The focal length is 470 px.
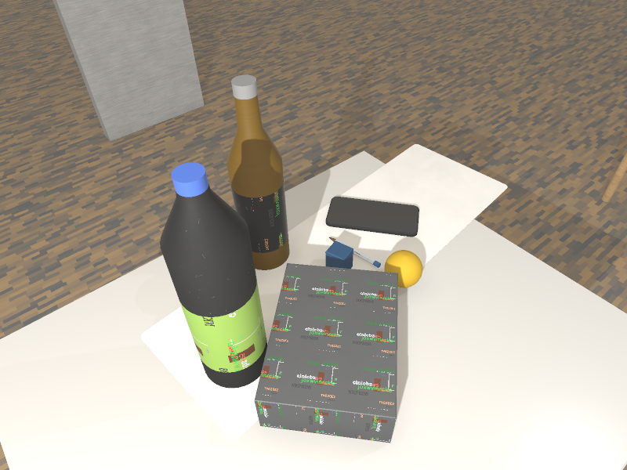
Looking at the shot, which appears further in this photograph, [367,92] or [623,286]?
[367,92]

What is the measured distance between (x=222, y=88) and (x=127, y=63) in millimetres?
585

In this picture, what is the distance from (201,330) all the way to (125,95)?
1.854 metres

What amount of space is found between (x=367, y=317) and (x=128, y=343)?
0.336 metres

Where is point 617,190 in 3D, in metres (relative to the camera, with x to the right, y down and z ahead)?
(1.187, -0.173, 1.818)

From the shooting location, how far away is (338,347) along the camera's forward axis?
1.841ft

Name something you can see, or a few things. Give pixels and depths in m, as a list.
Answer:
- bottle (215, 279): 0.450 m
- box (332, 354): 0.554 m
- pencil (360, 254): 0.750 m
- phone (373, 216): 0.814 m

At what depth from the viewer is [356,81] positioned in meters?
2.512

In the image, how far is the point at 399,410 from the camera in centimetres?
57.4

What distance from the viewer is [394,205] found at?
83.4 cm

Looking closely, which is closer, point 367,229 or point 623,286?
point 367,229

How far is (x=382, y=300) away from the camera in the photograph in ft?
2.002

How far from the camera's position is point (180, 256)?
0.435 m

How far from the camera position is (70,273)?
156.7cm

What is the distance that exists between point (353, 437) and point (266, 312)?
21.8 cm

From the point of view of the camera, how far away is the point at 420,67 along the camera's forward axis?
8.586 ft

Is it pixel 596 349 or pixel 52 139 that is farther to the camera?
pixel 52 139

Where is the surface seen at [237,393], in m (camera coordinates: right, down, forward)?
(-0.097, 0.202, 0.593)
